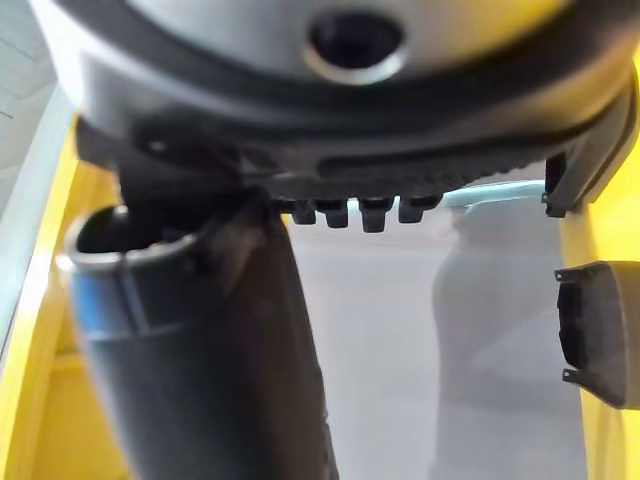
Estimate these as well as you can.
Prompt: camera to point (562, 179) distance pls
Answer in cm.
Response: around 10.1 centimetres

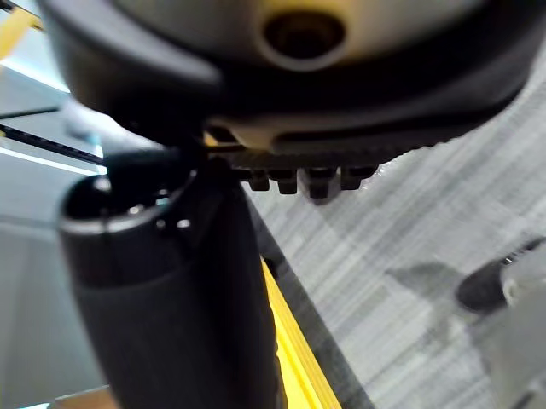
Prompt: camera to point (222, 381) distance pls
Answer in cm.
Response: around 6.2 centimetres

